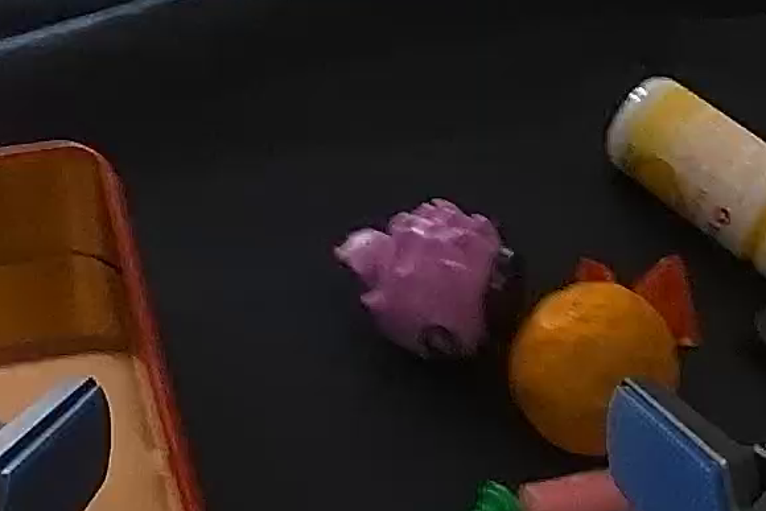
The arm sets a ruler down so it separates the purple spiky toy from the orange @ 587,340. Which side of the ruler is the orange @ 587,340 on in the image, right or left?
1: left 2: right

2: right

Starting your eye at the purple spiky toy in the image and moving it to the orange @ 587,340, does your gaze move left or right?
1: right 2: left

1: right

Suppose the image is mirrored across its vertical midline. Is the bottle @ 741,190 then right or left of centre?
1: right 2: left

2: left

